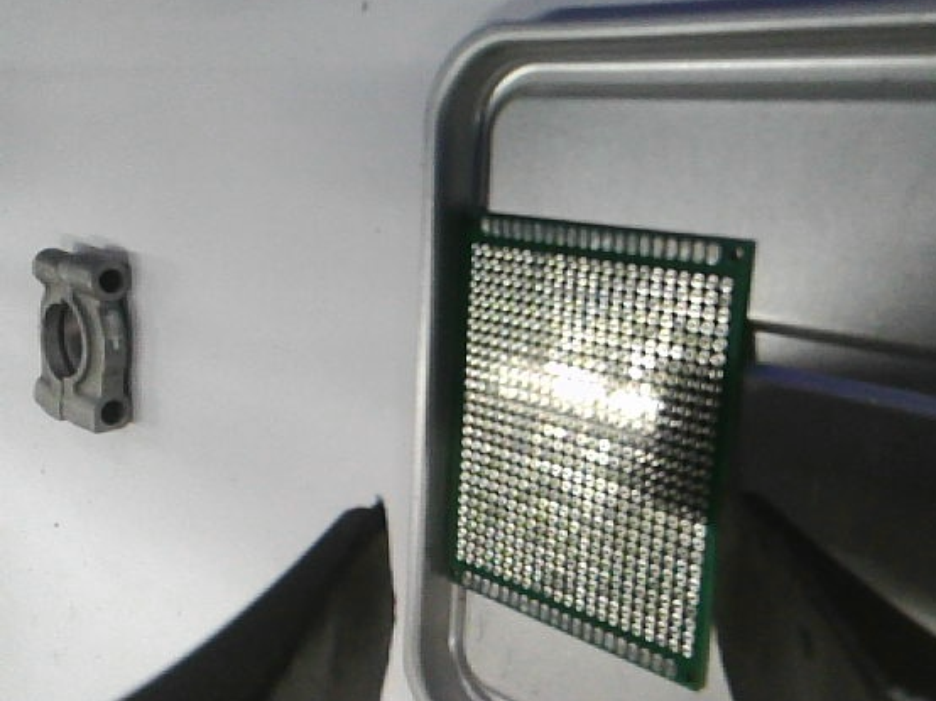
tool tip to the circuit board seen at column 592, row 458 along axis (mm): 39
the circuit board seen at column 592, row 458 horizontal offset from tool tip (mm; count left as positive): -7
